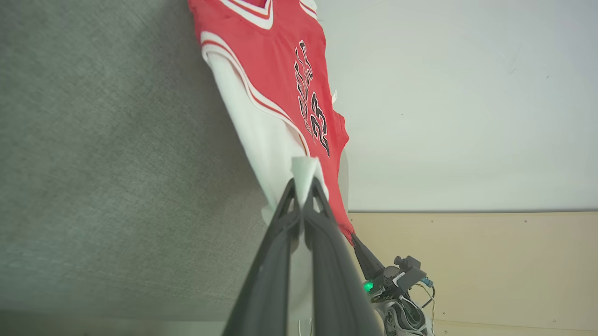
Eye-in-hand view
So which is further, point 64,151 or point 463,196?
Point 463,196.

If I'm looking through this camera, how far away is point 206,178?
210 mm.

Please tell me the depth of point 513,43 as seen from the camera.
543 mm.

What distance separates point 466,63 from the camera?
607 mm.

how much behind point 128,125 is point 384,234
1047 mm.

